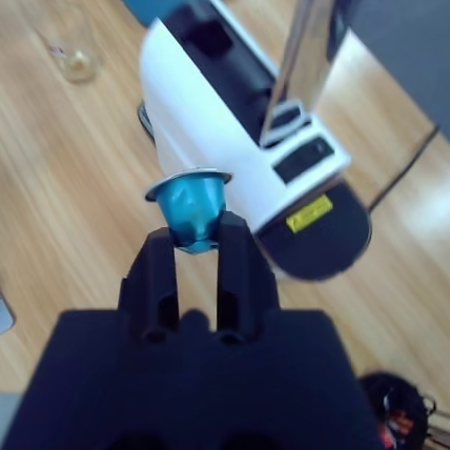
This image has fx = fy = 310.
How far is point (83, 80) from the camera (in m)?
0.489
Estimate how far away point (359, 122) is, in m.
0.498
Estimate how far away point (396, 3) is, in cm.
154.7
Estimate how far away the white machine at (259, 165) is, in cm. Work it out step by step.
Physical size ≈ 26.6 cm
Opposite edges: (148, 32), (345, 269)
Size in the image = √((345 − 148)² + (269 − 32)²) = 308 px
Depth = focal length × physical size / size in the image = 310 × 26.6 / 308 = 26.8 cm
